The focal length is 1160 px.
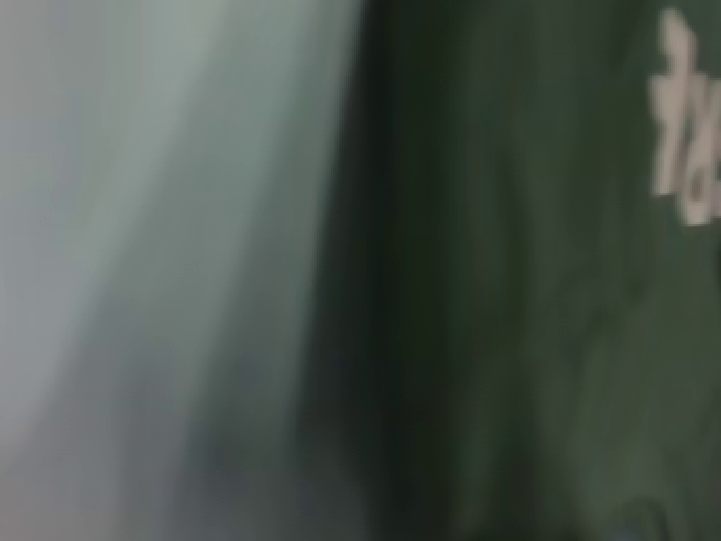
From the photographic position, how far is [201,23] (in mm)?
178

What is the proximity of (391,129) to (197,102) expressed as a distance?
0.06 metres

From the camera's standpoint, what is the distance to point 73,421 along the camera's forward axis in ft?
0.54

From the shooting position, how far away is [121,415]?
172mm

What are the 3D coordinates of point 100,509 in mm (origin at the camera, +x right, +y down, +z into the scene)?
(-38, 35, 171)

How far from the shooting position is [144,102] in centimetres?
16.9

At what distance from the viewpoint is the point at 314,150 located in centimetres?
20.6

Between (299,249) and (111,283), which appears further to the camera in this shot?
(299,249)

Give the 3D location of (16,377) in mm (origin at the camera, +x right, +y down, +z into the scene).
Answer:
(-46, 14, 155)

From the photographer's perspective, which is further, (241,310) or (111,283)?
(241,310)

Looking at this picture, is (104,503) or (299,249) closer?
(104,503)

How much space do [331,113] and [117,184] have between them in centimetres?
5.5

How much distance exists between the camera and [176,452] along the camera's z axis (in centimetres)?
18.4

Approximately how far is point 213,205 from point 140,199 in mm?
17

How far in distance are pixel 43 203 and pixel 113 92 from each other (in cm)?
2.0

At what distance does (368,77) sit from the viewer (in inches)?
8.62

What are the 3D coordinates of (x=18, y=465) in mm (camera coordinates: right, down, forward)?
(-46, 26, 157)

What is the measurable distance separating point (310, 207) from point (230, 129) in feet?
0.09

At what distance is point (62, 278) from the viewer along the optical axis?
6.27 inches

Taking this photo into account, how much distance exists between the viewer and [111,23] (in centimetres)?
16.2

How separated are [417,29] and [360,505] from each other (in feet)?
0.31
